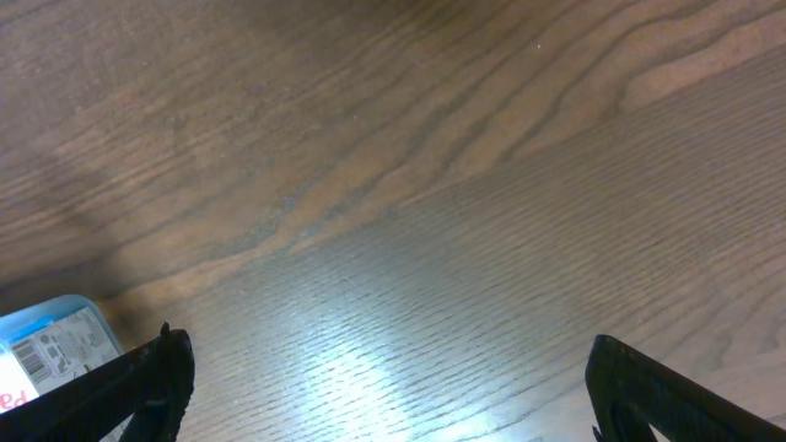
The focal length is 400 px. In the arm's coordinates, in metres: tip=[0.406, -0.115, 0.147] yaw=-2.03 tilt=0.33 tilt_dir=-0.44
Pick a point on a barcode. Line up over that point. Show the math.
Barcode: at (28, 356)
Going straight down, the gripper lands at: (391, 249)
Offset right in the image ≈ -0.189 m
Offset up in the image ≈ -0.049 m
Image right, in the arm's axes = (cos(yaw), sin(yaw)) = (cos(-2.03), sin(-2.03)) = (-0.443, -0.896)
Image up, in the arm's axes = (-sin(yaw), cos(yaw)) = (0.896, -0.443)
Move = offset right × image right + offset up × image up = -0.189 × (-0.443, -0.896) + (-0.049) × (0.896, -0.443) = (0.040, 0.191) m
New position = tip + move = (0.406, -0.115) + (0.040, 0.191) = (0.446, 0.076) m
Length of the move = √(0.040² + 0.191²) = 0.195 m
Lined up already (within 0.02 m)? 0.195 ≥ 0.02, so no
